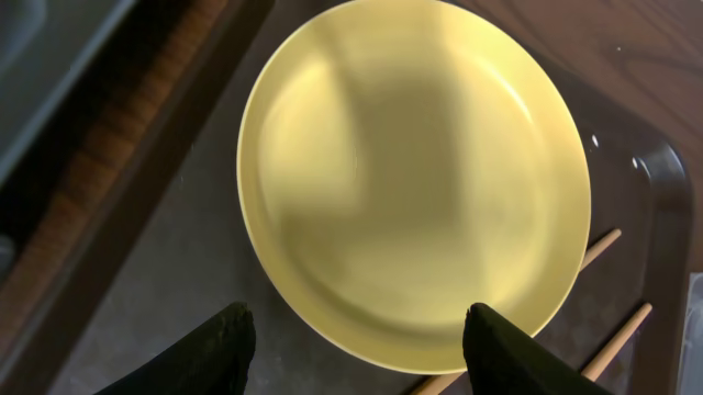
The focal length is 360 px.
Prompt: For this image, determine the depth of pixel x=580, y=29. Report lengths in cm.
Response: 24.6 cm

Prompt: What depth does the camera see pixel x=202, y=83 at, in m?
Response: 0.167 m

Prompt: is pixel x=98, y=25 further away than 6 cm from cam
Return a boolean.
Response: True

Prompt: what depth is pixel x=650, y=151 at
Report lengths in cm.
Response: 24.1 cm

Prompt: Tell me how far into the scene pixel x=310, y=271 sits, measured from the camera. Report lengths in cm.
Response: 16.6 cm

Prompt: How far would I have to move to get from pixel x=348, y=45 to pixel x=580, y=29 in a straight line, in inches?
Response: 6.9 in

